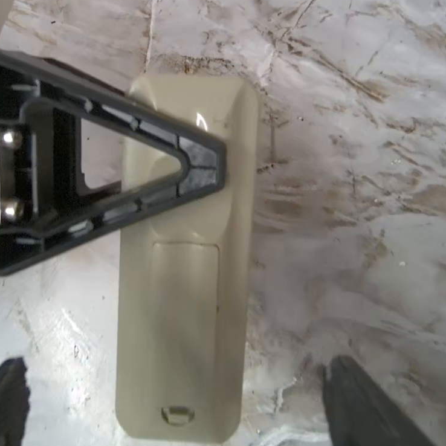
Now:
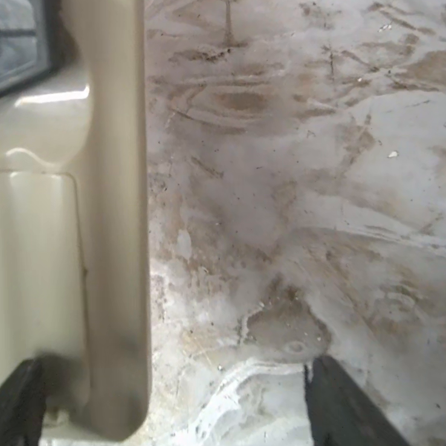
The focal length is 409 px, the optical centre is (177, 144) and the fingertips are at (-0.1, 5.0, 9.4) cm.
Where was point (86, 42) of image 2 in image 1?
[232, 171]
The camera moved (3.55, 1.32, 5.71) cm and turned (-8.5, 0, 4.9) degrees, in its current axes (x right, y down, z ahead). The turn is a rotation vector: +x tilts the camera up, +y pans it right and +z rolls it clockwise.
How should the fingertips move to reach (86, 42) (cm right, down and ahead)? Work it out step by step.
Same point in image 1: (232, 171)
Lens distortion: small
Without the rotation = (232, 171) rotated by (8.5, 0, -4.9) degrees = (232, 105)
Parallax in x = 232 - 86 = 146 px
Pixels from centre = 232 - 177 = 55 px
Depth = (focal length * move right - pixels from centre * move ahead) / parallax = (409 * 3.55 - 55 * 5.71) / 146 = (1451.95 - 314.05) / 146 = 1137.9 / 146 = 7.8 cm
Right of the camera ~ -1.7 cm
Down from the camera ~ -1.8 cm
Offset = (right, down, depth) - fingertips = (-1.7, -1.8, 7.8) - (-0.1, 5.0, 9.4) = (-1.6, -6.8, -1.6) cm
Between the fingers? no
